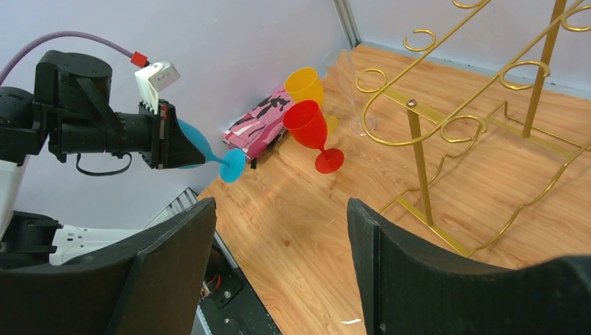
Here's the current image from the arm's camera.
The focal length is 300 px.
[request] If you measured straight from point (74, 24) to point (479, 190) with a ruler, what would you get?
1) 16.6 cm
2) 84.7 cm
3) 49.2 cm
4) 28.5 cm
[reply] 2
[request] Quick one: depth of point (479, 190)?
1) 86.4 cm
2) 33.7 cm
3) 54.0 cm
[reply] 3
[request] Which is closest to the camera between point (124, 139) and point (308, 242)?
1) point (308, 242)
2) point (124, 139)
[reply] 2
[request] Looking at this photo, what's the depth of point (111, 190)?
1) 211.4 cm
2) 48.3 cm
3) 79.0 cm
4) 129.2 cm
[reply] 3
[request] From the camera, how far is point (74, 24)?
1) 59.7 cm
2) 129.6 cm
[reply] 1
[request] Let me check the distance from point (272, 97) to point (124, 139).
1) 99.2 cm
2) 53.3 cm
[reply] 2
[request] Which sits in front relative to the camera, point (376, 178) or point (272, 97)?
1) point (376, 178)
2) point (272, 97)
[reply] 1
